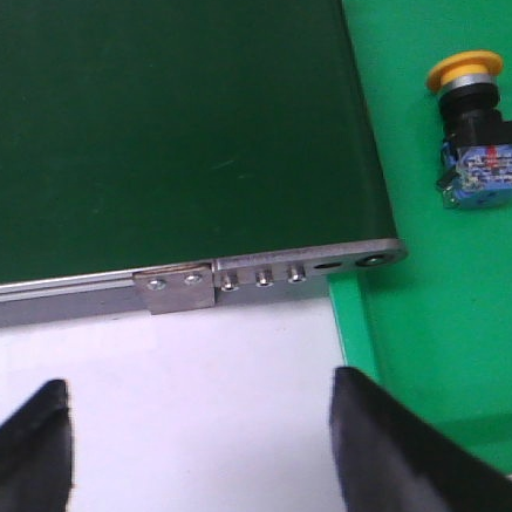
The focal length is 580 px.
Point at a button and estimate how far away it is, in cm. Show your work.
Location: (479, 131)
Endpoints: (468, 50), (486, 206)
Size in pixels = √((486 - 468)² + (206 - 50)²) = 157 px
Actual size ≈ 8.0 cm
Distance from the camera = focal length · actual size / size in pixels = 580 · 8.0 / 157 = 29.6 cm
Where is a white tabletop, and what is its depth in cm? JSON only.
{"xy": [199, 367], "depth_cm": 29.3}
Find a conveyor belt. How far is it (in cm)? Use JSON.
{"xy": [83, 145], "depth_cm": 25.2}
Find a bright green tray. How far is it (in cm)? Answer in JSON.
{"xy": [434, 380], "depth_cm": 28.7}
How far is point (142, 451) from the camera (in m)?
0.281
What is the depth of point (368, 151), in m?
0.249
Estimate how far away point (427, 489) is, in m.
0.087
